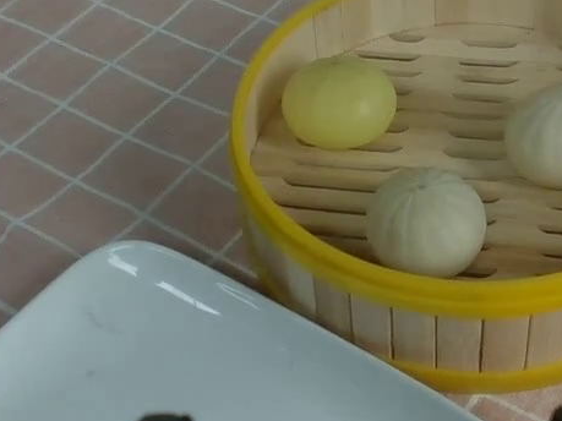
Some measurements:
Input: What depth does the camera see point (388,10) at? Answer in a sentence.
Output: Point (388,10) sits 0.593 metres from the camera.
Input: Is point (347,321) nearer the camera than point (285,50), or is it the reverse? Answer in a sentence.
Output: Between point (347,321) and point (285,50), the one that comes first in depth is point (347,321).
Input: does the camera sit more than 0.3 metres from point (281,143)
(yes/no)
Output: yes
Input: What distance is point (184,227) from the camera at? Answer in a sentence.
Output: Point (184,227) sits 0.563 metres from the camera.
